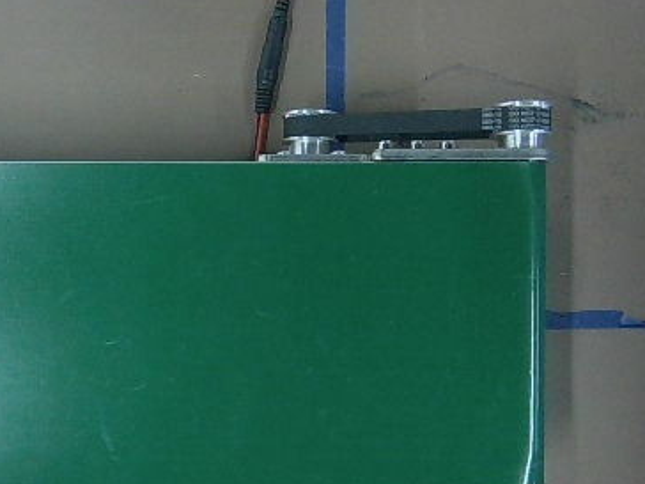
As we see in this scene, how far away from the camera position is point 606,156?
17.61 inches

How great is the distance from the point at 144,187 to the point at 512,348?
0.18 meters

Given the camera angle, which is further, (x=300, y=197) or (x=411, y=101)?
(x=411, y=101)

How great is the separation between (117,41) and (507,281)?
23.2 centimetres

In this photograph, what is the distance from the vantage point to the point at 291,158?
1.242 feet

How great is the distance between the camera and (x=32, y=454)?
0.35m

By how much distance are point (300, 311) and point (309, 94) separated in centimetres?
12.8

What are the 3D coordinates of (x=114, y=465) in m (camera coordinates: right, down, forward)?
(-0.093, 0.099, 0.355)

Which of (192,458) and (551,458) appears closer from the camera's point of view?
(192,458)

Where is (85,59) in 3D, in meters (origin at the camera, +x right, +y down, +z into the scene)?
(-0.123, -0.095, 0.425)

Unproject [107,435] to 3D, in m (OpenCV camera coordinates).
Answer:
(-0.096, 0.086, 0.356)

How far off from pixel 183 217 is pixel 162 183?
1.8 centimetres

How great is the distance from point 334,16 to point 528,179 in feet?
0.46

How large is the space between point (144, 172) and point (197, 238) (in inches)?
1.47

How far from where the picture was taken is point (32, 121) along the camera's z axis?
422 millimetres

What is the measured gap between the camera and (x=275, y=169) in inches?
14.44

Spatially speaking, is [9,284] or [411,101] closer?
[9,284]

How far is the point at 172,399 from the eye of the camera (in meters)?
0.36

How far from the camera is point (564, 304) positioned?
443 millimetres

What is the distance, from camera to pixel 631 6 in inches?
17.74

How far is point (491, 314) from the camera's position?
373 mm
